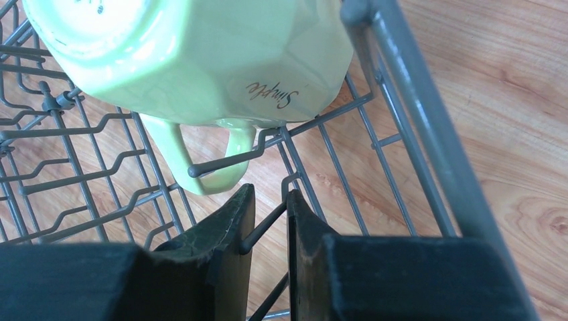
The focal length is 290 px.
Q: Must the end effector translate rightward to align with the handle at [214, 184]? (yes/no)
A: No
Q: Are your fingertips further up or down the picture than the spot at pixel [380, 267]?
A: In the picture, the fingertips appear further up.
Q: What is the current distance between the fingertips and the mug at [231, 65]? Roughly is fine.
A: I estimate 8 centimetres.
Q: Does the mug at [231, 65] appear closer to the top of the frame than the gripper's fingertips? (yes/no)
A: Yes.
